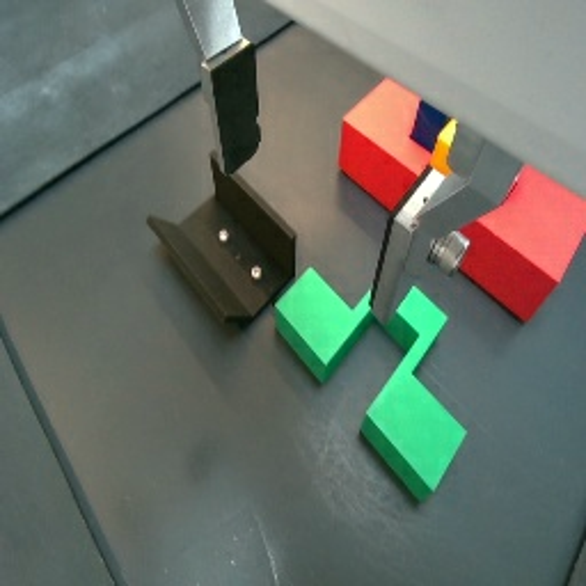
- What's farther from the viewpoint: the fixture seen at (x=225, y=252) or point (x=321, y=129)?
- point (x=321, y=129)
